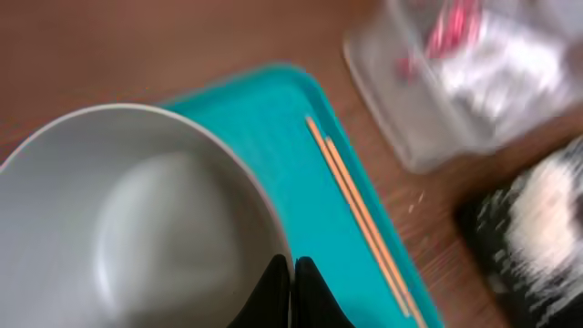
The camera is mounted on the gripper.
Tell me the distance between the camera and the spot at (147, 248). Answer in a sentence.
I'd estimate 5.2 inches.
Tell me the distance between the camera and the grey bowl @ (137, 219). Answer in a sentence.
I'd estimate 5.3 inches.
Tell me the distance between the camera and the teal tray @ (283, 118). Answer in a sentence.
I'd estimate 13.1 inches.
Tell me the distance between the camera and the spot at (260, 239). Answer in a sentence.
I'd estimate 5.0 inches.
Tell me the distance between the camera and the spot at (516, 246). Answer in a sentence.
I'd estimate 14.3 inches.
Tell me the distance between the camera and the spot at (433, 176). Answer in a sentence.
I'd estimate 14.2 inches.
